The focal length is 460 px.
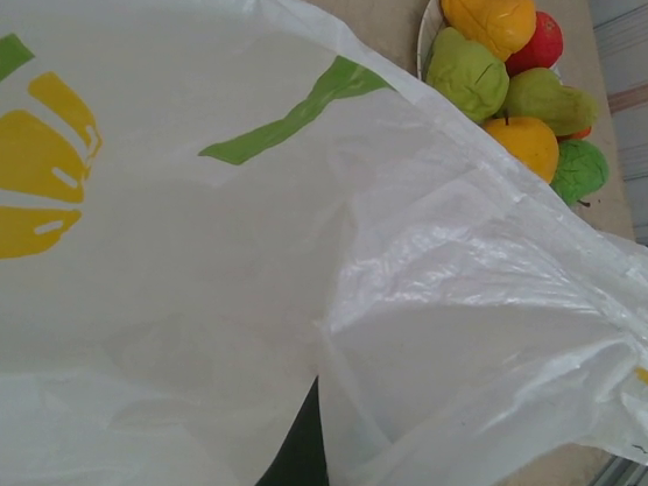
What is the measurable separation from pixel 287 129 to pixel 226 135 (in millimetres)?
38

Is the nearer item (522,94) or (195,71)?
(195,71)

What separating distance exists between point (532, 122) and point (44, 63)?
13.95 inches

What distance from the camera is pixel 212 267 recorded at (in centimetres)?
26.0

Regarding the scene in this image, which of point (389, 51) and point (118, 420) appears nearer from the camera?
point (118, 420)

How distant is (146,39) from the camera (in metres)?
0.256

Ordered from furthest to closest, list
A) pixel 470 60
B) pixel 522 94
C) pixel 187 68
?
pixel 522 94 > pixel 470 60 > pixel 187 68

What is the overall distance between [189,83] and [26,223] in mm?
118

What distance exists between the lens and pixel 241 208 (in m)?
0.269

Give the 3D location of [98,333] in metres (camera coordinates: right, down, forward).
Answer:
(-0.116, 0.047, 0.236)

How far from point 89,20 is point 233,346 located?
0.625 ft

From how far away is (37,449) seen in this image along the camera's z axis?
0.213 metres

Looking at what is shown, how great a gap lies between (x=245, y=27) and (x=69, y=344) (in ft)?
0.699

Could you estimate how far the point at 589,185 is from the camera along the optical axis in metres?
0.426

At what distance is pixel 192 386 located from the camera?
24.9cm

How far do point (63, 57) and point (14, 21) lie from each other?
0.079 ft

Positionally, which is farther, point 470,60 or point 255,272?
point 470,60

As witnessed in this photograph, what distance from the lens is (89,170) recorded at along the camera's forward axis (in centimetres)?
23.9

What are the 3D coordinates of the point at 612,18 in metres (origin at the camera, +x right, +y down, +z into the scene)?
(0.426, -0.332, 0.649)

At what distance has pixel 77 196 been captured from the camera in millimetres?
235

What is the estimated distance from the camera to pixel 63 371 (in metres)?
0.227

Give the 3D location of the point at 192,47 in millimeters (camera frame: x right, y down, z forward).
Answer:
(-79, -119, 274)

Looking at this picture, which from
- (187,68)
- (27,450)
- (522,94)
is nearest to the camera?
(27,450)
